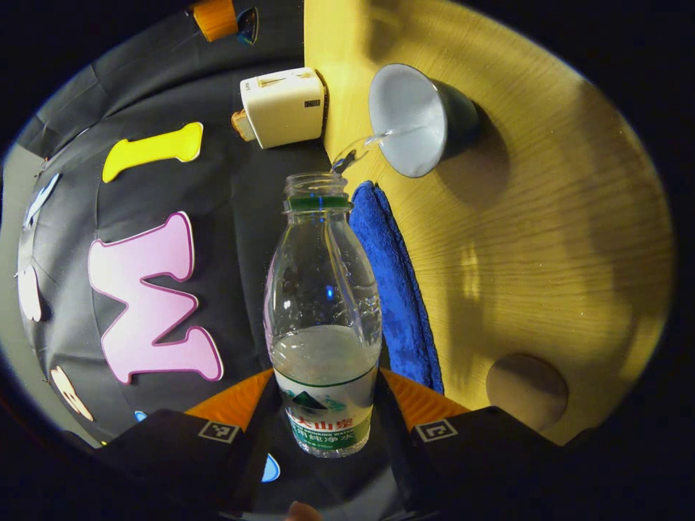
Prompt: If I drew a straight line from point (313, 207) to point (351, 328), how long would it be in cm?
Response: 5.9 cm.

Prompt: If I drew a straight line from point (439, 380) to point (474, 368), how long would it be in cm?
Response: 8.5 cm.

Prompt: If I drew a straight line from point (505, 176) to point (410, 391), how long would it be in cm?
Response: 14.5 cm.

Prompt: For this image, determine the depth of point (340, 336). Use cm.
Response: 9.2 cm.

Prompt: Which is farther from the spot the photo was taken from, point (439, 380) or point (313, 207)?
Response: Point (439, 380).

